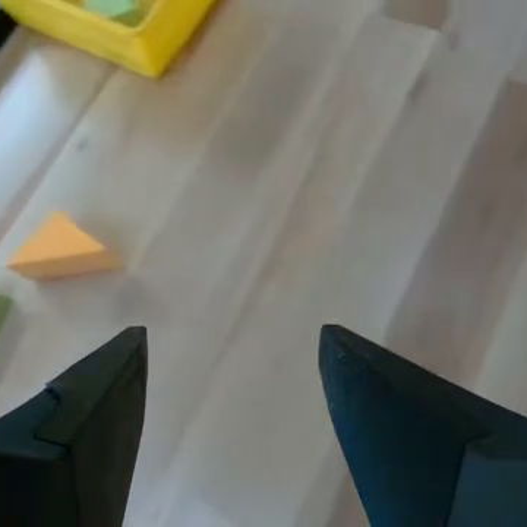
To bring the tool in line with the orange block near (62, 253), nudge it left.
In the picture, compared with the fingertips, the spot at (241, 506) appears lower.
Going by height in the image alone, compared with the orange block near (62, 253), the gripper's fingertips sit lower.
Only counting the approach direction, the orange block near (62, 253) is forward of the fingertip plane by 14.5 cm.
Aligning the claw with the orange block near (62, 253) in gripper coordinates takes 8.3 cm left and 2.4 cm down.
